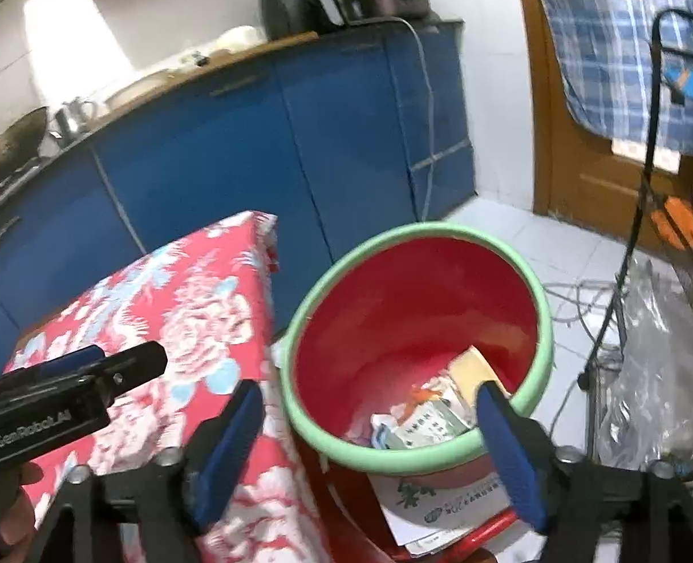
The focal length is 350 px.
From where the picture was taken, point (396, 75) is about 0.967 m away.
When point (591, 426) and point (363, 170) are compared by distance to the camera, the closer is point (591, 426).
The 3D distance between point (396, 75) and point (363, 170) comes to 0.340 m.
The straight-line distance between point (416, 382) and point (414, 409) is 0.089 m.
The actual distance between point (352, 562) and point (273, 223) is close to 0.478 m.
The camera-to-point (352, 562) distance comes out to 0.244 m.
